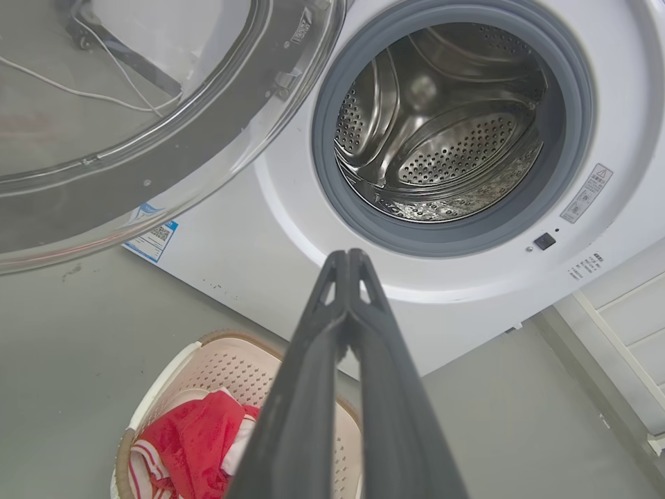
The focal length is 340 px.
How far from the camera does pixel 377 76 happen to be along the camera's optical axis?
28.30 inches

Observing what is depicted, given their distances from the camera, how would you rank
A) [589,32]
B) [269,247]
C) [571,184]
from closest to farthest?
[589,32] < [571,184] < [269,247]

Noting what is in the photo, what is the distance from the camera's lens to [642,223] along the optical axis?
0.415m

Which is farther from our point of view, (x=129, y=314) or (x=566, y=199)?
(x=129, y=314)

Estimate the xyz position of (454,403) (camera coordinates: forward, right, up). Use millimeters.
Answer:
(919, 335, -426)

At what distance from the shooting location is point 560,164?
0.410 metres

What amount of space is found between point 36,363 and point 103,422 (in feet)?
0.390

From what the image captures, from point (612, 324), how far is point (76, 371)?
205.1 centimetres

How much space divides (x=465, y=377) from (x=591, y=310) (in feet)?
3.467

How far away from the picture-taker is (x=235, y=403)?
49.4 centimetres

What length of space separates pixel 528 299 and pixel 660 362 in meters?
1.567

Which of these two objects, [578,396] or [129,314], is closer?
[129,314]

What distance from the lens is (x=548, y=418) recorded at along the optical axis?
3.773 feet

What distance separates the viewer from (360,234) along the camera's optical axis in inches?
20.66

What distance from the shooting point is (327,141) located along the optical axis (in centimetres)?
45.4

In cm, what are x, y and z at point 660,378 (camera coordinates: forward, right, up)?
(142.0, 151.1, -60.2)

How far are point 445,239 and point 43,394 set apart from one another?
0.588 meters

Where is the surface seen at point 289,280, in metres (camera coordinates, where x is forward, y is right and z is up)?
(0.582, -0.073, -0.052)

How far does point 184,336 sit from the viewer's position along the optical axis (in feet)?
1.969

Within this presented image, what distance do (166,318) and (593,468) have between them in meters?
1.449

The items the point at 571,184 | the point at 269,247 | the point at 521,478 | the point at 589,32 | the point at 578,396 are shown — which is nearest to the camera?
the point at 589,32

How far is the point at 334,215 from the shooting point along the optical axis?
0.514m

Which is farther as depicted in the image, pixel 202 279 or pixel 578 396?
pixel 578 396
